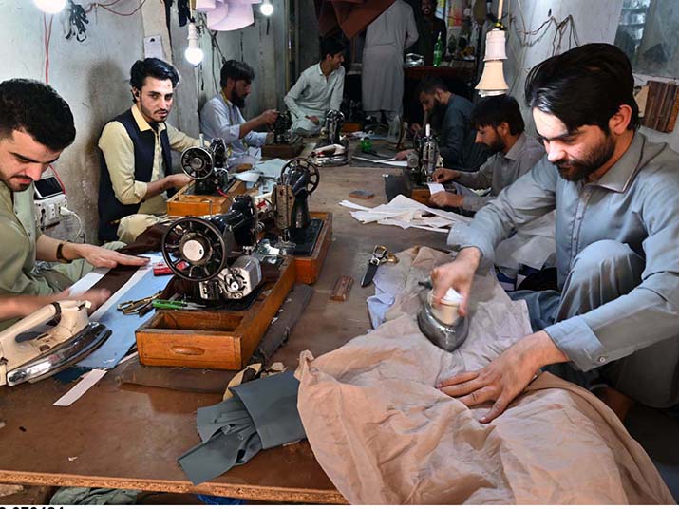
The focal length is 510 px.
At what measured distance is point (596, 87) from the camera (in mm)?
1586

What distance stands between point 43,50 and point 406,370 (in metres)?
2.81

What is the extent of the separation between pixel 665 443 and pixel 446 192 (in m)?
1.88

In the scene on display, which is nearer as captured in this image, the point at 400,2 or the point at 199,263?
the point at 199,263

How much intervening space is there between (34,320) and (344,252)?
1289mm

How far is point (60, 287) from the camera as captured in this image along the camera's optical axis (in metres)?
2.29

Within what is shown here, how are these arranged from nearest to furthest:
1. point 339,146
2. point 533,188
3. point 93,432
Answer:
1. point 93,432
2. point 533,188
3. point 339,146

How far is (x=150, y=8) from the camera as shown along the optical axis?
3985mm

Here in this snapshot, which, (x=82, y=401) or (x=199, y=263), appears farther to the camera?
(x=199, y=263)

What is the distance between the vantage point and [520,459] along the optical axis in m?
0.99

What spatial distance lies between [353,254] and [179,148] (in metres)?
2.35

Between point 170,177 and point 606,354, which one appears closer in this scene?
point 606,354

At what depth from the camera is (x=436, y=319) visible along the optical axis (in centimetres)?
146

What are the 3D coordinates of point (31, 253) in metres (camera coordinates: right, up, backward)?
(-1.28, 0.01, -2.09)

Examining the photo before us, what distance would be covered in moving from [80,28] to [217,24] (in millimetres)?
931

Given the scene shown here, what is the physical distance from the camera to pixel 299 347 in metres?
1.56

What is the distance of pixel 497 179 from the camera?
3.52m

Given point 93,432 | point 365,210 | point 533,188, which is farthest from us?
point 365,210

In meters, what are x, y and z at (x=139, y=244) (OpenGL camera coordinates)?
(-0.88, 0.04, -2.21)

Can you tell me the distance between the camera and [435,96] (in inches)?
196

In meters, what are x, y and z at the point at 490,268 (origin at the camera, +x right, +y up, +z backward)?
(0.58, -0.05, -1.95)

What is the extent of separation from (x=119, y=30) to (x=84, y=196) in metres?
1.27

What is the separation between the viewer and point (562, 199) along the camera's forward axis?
200 cm
